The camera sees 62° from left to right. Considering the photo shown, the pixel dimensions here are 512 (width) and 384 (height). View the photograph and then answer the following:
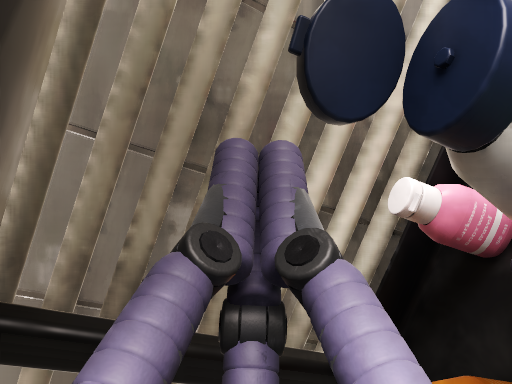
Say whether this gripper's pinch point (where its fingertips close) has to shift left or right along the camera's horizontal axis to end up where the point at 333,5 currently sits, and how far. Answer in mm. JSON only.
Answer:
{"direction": "right", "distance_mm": 23}

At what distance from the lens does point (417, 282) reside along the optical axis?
0.342m

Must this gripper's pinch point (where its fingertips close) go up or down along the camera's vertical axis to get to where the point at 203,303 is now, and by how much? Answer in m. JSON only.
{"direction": "down", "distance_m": 0.024}

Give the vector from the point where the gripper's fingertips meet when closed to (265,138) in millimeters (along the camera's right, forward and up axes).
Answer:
(8, 269, 48)

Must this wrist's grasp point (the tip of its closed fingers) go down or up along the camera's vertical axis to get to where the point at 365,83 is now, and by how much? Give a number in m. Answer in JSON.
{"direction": "up", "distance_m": 0.032}

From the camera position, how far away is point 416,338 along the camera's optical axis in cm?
33.4

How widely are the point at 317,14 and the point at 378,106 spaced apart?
0.111ft

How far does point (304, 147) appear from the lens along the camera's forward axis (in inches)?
16.32

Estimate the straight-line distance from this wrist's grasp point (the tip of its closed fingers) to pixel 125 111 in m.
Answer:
0.165

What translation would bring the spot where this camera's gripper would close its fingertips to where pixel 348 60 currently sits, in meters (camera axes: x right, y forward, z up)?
(0.028, 0.001, 0.038)

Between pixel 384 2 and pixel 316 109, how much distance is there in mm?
40

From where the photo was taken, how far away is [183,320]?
0.075m

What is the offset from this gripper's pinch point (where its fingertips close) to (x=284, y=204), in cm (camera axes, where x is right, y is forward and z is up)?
(0.7, -2.3, -0.5)

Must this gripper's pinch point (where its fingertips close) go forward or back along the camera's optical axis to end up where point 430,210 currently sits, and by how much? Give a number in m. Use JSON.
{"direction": "forward", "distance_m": 0.129}

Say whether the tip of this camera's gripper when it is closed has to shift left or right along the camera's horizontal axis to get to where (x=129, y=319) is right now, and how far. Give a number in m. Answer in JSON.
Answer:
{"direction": "left", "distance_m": 0.022}

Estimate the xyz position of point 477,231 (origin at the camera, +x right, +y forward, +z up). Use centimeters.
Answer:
(14.2, 27.2, -2.5)

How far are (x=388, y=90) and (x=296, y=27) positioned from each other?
0.035 m

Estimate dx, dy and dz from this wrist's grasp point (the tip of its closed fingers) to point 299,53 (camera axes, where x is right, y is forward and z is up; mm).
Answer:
(13, 1, 41)

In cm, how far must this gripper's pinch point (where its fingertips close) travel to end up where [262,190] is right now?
1.3

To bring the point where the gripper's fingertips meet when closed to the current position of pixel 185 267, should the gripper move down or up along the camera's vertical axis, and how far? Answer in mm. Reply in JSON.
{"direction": "down", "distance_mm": 17}
